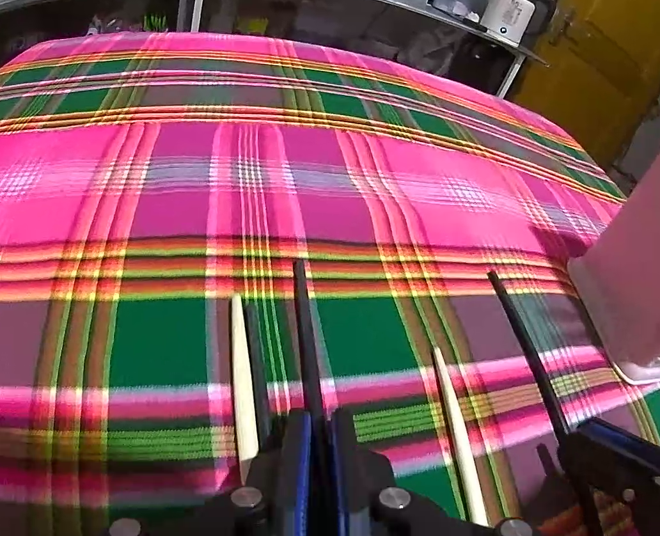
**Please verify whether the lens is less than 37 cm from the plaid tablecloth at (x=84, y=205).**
Yes.

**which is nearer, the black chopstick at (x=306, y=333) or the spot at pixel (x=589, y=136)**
The black chopstick at (x=306, y=333).

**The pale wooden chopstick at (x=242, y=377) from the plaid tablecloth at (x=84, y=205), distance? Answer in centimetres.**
11.6 cm.

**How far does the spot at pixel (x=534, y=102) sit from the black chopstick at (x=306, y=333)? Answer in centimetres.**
158.9 cm.

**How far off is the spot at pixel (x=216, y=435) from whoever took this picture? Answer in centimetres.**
11.3 cm.

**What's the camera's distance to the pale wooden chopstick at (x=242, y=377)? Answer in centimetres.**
12.8 cm.

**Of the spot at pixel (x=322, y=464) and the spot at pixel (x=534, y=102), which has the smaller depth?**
The spot at pixel (x=322, y=464).

